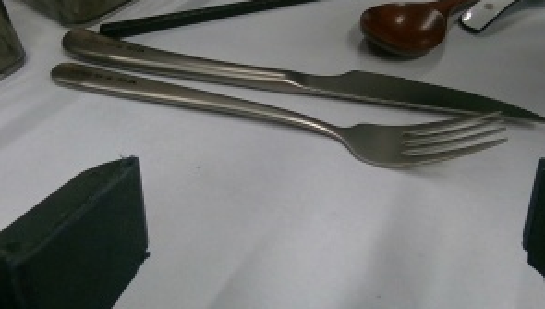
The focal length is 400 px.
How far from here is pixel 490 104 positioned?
18.7 cm

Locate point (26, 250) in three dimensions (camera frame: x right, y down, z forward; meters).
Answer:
(-0.035, 0.014, 0.060)

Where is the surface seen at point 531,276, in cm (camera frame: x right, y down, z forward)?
(9.5, 4.5, 14.1)

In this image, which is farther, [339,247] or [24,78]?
[24,78]

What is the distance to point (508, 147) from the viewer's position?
181 millimetres

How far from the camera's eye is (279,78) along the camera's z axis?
0.188 m

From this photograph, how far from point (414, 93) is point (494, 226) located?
0.071 meters

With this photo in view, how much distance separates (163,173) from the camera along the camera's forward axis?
0.157 metres

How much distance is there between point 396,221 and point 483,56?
135 millimetres

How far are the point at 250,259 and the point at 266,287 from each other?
0.011m

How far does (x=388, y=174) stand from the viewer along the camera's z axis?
0.541 ft

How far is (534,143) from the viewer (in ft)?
0.605

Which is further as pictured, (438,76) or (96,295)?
(438,76)

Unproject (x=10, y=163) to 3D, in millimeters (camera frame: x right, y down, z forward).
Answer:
(-96, 3, 154)

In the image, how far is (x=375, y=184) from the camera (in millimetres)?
162

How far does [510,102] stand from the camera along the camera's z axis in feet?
0.662

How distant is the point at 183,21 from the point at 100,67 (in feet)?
0.167

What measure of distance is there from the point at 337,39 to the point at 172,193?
5.02 inches

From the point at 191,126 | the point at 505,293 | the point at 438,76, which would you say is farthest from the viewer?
the point at 438,76

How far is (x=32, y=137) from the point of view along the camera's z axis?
16.2 cm

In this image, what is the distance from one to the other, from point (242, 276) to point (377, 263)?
1.86 inches

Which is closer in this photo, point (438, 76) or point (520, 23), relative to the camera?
point (438, 76)

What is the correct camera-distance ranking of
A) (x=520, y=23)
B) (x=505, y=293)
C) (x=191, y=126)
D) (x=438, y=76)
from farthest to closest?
(x=520, y=23)
(x=438, y=76)
(x=191, y=126)
(x=505, y=293)
